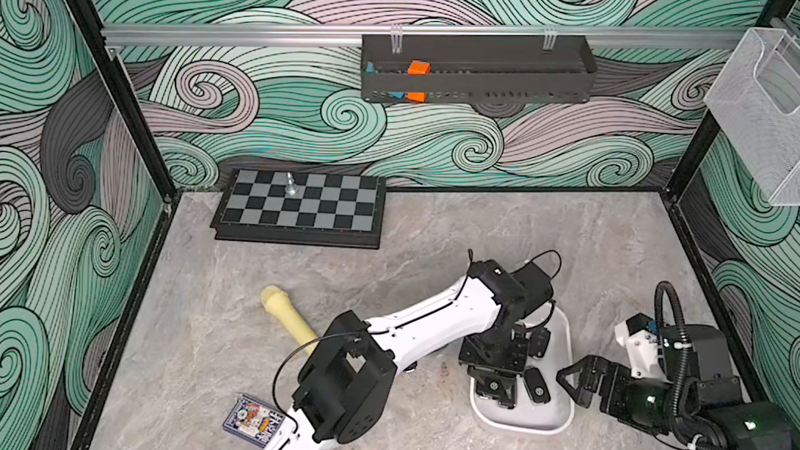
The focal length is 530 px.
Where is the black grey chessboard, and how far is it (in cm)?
(258, 205), 115.5 cm
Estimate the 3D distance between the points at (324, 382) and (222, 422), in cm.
37.1
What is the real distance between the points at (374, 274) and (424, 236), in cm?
14.2
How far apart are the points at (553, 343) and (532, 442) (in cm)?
18.7
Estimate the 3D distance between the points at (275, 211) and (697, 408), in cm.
85.3
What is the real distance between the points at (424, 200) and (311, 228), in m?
0.275
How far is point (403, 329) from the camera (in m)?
0.606
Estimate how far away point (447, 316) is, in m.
0.637
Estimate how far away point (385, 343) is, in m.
0.590
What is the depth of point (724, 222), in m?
1.102
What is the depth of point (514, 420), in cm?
89.2
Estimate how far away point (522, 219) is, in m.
1.186
